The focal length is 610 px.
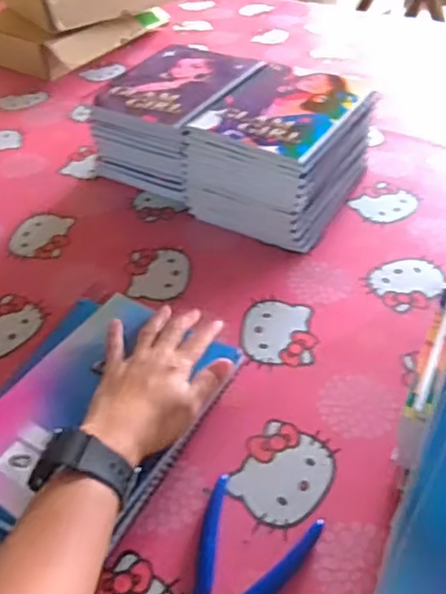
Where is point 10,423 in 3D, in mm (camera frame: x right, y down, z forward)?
(-168, 96, 532)

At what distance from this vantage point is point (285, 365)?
1.939 ft

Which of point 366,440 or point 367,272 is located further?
point 367,272

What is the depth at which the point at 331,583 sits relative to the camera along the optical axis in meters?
0.462

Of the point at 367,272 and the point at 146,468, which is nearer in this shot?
the point at 146,468

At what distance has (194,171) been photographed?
0.704 metres

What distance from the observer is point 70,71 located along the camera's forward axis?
104.8cm

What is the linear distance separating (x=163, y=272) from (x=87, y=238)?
11.8cm

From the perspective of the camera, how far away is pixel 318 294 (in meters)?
0.649

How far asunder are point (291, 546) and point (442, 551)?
0.106 meters

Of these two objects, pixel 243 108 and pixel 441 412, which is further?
pixel 243 108

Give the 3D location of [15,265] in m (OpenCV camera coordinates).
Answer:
(-0.233, -0.040, 0.717)

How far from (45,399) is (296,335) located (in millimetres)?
234

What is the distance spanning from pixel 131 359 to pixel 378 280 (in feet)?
0.915

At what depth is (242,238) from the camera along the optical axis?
2.389 ft

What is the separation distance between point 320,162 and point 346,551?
1.205 ft

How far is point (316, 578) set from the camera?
466 mm

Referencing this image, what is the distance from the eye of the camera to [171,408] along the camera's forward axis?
0.491m

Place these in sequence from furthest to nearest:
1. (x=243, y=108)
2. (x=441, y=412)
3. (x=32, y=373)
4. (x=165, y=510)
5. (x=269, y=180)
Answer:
(x=243, y=108)
(x=269, y=180)
(x=32, y=373)
(x=165, y=510)
(x=441, y=412)

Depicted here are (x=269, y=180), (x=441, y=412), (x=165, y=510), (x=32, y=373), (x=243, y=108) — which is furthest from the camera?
(x=243, y=108)

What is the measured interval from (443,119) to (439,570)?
2.168ft

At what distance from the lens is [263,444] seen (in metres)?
0.536

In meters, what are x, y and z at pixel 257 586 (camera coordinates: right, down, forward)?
(0.026, 0.193, 0.465)
